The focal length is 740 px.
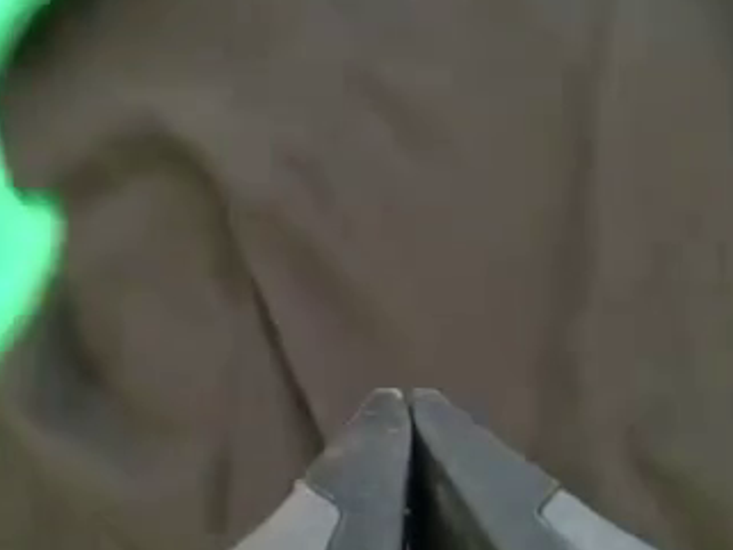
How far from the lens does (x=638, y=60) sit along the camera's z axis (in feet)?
0.77

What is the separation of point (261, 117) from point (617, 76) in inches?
4.55

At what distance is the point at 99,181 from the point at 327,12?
10.2 cm

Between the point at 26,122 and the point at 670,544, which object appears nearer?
the point at 670,544

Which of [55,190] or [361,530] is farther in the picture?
[55,190]

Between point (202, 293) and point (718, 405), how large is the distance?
0.15 meters

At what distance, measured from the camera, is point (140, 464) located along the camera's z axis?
0.22 m

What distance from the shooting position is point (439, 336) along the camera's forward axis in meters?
0.22

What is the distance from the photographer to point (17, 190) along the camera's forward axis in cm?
28.2

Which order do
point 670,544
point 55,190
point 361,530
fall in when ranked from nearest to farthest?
point 361,530, point 670,544, point 55,190

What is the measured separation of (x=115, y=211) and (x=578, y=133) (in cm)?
15.6

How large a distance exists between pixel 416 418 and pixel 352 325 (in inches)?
5.13

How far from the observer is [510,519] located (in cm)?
6.6

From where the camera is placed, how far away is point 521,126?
23.8 centimetres

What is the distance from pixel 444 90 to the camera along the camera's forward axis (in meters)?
0.25

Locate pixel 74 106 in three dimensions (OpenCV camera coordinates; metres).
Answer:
(-0.112, -0.065, 0.277)

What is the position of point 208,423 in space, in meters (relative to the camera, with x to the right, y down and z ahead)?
(-0.048, 0.045, 0.218)

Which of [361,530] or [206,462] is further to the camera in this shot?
[206,462]

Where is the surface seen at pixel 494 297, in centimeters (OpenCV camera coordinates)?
(3.7, 0.7, 22.2)

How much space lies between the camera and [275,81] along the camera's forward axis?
0.26m

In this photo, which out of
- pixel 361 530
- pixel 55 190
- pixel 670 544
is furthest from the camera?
pixel 55 190

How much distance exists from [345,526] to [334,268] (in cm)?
16.8

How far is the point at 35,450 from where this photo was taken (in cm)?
22.7
